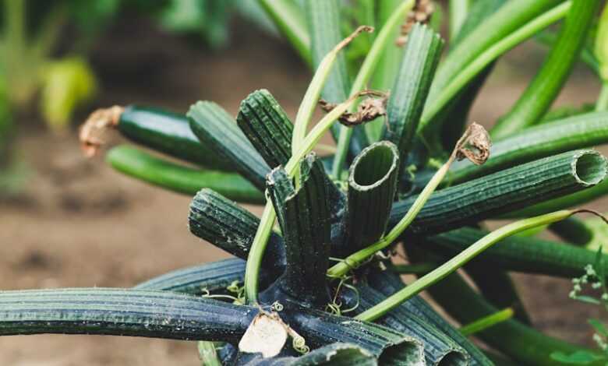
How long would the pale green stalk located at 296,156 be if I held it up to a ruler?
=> 0.153 metres
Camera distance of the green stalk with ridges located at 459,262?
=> 0.581 metres
